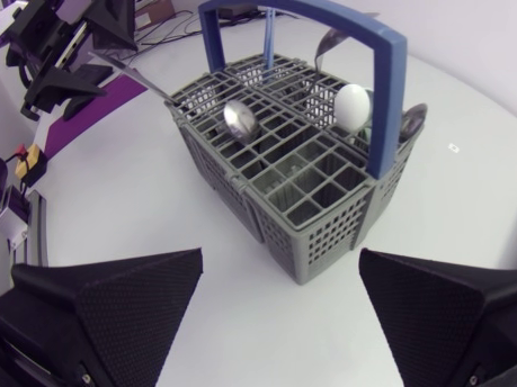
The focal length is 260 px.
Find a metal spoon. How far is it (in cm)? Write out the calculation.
Pixel: (242, 123)
Endpoints: (228, 129), (253, 113)
Span in the image = √((253 − 228)² + (129 − 113)²) = 30 px
Actual span ≈ 2.2 cm
Depth = focal length × actual span ÷ span in the image = 260 × 2.2 ÷ 30 = 19.1 cm
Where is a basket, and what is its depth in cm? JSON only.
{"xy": [305, 183], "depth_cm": 16.8}
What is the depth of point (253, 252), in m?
0.26
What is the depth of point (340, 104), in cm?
17.0
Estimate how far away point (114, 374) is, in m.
0.04
